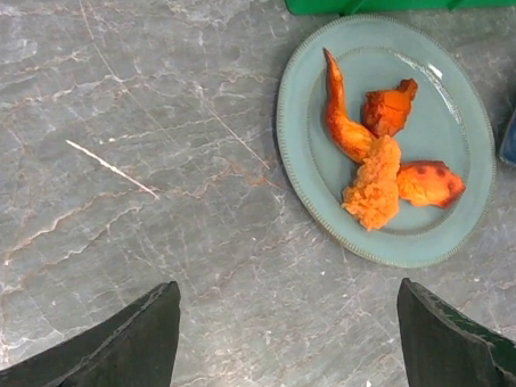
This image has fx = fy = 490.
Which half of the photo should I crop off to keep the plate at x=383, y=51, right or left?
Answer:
Left
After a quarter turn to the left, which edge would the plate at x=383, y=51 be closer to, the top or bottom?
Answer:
Top
